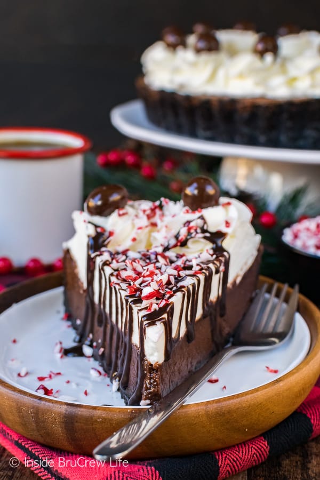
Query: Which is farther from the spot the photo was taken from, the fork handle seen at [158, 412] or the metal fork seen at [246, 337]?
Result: the metal fork
